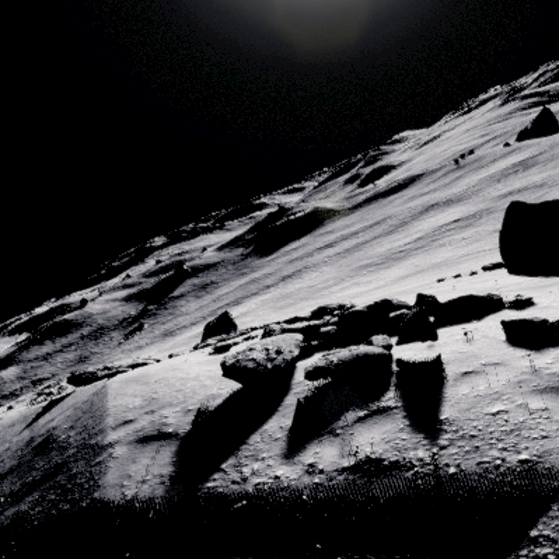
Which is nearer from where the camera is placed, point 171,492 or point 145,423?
point 171,492

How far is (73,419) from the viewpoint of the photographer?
34.1 ft

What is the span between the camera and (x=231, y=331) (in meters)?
32.8

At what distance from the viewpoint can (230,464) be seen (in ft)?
17.9

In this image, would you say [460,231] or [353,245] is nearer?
[460,231]

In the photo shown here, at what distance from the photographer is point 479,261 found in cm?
2988

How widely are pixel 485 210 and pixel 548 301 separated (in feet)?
170

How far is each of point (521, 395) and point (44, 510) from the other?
6.67 m

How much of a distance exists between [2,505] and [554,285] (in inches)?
451

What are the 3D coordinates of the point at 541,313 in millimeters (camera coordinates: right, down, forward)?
(4554, 588, 7231)

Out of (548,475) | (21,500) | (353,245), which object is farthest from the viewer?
(353,245)

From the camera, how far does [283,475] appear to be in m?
4.80

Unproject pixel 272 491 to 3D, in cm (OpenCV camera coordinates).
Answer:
(-5, 222, 467)

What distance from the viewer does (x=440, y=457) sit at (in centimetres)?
409

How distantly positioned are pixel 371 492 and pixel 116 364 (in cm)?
1506

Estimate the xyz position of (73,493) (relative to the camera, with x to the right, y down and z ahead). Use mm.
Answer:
(-2829, 3019, 6619)

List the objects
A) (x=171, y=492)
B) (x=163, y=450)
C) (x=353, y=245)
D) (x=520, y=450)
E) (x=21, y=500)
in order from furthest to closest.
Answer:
1. (x=353, y=245)
2. (x=21, y=500)
3. (x=163, y=450)
4. (x=171, y=492)
5. (x=520, y=450)

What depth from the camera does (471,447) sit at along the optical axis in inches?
160

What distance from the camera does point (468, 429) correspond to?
4337 millimetres

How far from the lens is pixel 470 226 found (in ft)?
163

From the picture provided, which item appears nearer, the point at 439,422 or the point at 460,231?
the point at 439,422

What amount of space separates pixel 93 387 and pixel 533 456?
14663 mm

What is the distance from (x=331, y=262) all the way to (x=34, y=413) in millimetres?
58832
